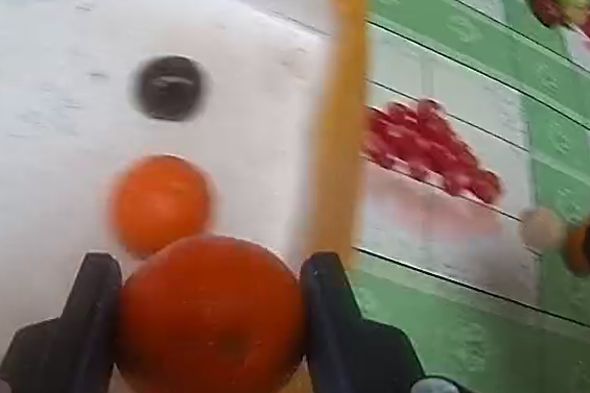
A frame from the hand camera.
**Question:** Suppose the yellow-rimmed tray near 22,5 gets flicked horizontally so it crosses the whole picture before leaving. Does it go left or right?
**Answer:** Right.

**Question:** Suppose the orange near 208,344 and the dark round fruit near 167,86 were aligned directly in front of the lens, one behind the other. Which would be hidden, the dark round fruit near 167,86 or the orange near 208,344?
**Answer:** The dark round fruit.

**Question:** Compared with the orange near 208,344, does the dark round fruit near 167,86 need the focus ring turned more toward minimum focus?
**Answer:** No.

